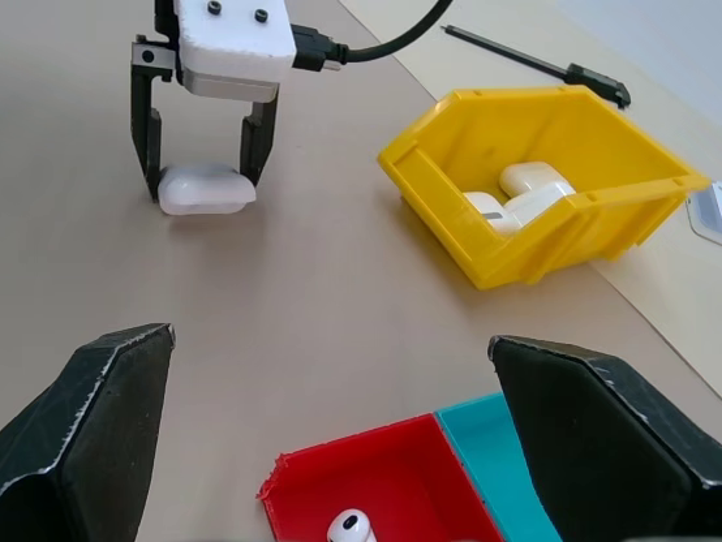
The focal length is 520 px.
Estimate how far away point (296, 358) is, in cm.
26.9
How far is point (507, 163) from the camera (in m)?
0.416
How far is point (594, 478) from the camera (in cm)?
7.0
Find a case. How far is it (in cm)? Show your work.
Pixel: (207, 192)
Endpoints: (158, 190), (254, 187)
Apparent span = √((254 - 158)² + (190 - 187)²) = 96 px
Actual span ≈ 5.8 cm
Distance from the camera = focal length × actual span / apparent span = 520 × 5.8 / 96 = 31.4 cm
